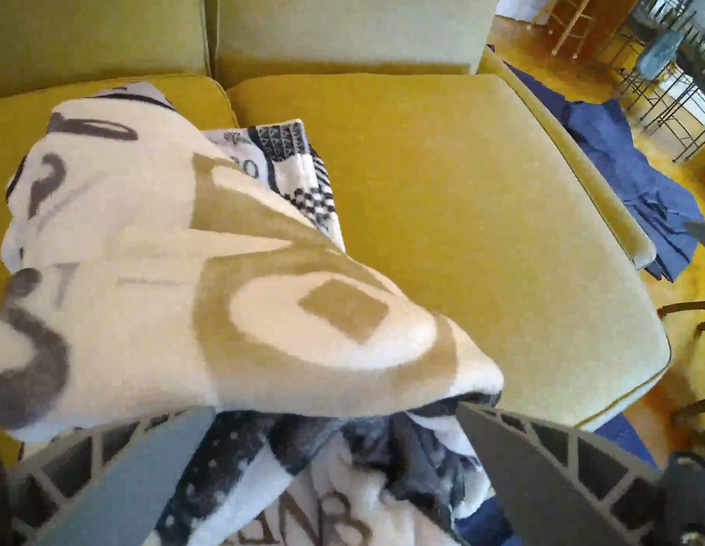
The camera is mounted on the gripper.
- Measure the straight-line distance from the spot at pixel [666, 420] to the spot at pixel [338, 475]. [cm] Leave out the unit.
= 185.6
- How far do you reckon the spot at pixel [627, 149] is from the spot at pixel [445, 107], in cm? Leave out the unit.
= 248.8
- Could you tell me how far apart the spot at pixel [50, 108] and the spot at pixel [623, 44] really are, in cm? Leave out the unit.
= 397.1
- Verify: the spot at pixel [627, 149] has smaller depth from the camera than the spot at pixel [338, 475].
= No.
